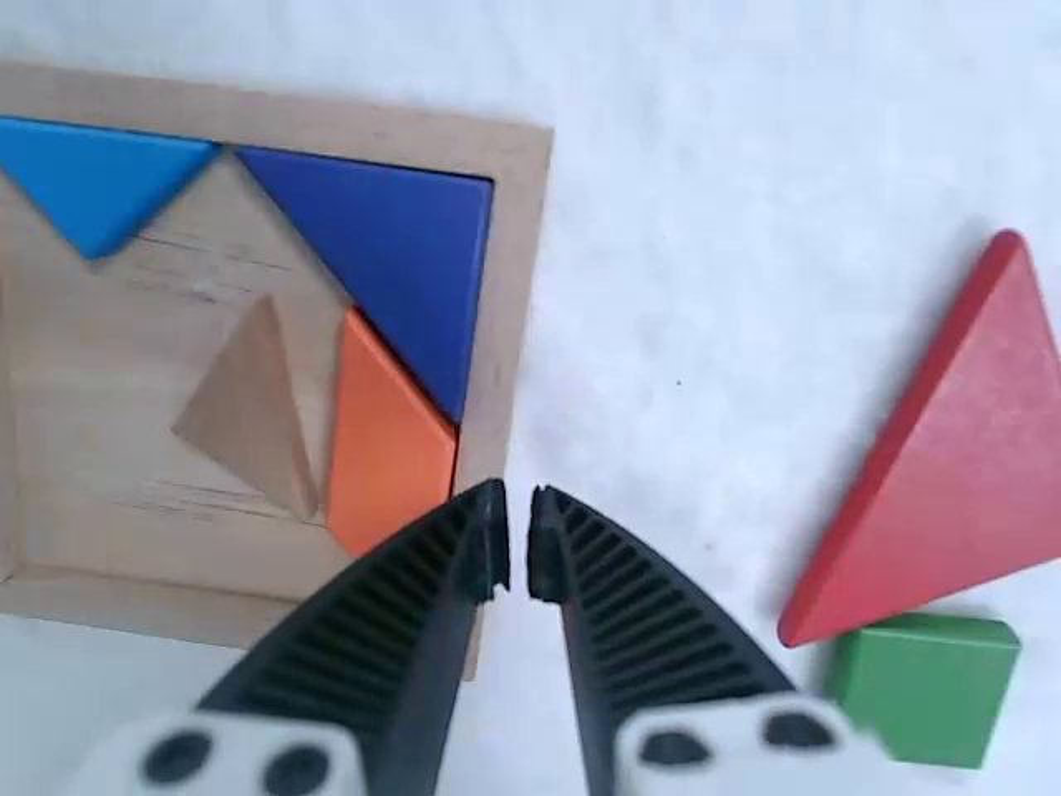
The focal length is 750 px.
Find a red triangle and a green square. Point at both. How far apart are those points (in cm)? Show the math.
Red triangle: pixel (954, 466), depth ≈ 14.7 cm
Green square: pixel (927, 684), depth ≈ 16.3 cm
Gap across the image ≈ 4.9 cm
Depth gap = 16.3 - 14.7 = 1.6 cm
Total distance = sqrt(gap across the image^2 + depth gap^2) = sqrt(4.9^2 + 1.6^2) = 5.2 cm
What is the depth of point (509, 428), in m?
0.152
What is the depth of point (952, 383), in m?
0.142
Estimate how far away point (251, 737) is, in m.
0.073
